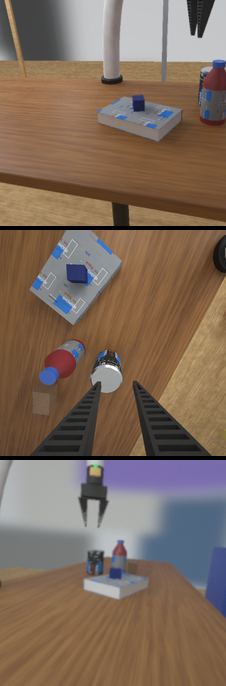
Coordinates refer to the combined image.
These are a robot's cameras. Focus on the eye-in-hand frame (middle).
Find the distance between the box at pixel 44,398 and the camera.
The depth is 36.0 cm.
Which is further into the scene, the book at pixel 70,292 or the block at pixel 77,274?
I'd go with the book.
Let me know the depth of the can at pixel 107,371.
Maybe 27.1 cm.
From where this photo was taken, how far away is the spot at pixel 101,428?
The depth is 45.7 cm.
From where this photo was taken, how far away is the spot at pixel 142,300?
The spot at pixel 142,300 sits about 33.5 cm away.
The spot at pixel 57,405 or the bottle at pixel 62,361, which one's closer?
I'd say the bottle at pixel 62,361.
